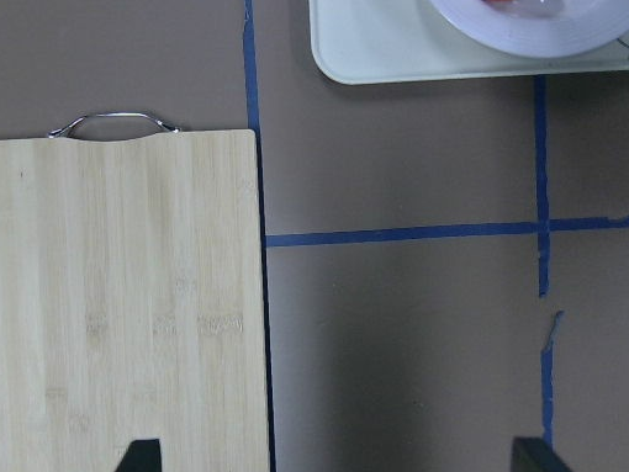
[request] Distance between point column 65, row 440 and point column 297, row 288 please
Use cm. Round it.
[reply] 24 cm
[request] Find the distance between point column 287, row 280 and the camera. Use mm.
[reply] Around 487 mm.
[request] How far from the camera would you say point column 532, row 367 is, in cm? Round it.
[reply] Depth: 49 cm.
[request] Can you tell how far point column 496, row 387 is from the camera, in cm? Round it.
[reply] The camera is 49 cm from point column 496, row 387.
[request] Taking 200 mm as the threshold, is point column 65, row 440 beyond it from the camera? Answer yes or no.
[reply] yes
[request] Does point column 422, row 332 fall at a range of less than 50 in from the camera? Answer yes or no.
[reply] yes
